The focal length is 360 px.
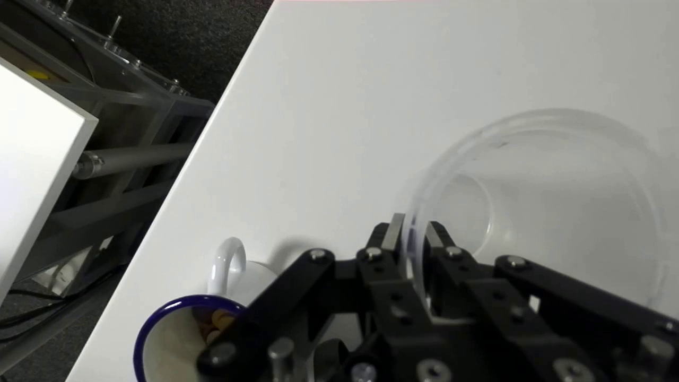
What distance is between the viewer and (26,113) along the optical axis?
0.444 m

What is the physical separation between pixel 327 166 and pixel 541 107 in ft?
0.548

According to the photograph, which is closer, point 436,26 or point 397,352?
point 397,352

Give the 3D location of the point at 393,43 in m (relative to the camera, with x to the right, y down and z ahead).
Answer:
(0.044, -0.109, 0.269)

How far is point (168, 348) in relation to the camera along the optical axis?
25.7 cm

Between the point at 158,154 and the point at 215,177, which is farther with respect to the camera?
the point at 158,154

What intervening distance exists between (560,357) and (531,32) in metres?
0.261

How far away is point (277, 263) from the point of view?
30.1 centimetres

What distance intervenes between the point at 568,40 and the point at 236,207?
28.0cm

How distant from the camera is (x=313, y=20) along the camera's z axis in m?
0.268

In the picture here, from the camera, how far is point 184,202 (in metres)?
0.295

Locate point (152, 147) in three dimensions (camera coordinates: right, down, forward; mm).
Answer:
(-355, -83, 710)

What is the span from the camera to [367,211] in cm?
29.1

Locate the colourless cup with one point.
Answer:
(551,120)

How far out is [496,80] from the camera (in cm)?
27.0

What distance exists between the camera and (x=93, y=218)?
738mm

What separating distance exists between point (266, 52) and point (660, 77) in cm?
29.0

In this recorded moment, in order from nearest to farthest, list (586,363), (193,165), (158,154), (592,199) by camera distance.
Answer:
(586,363) < (592,199) < (193,165) < (158,154)
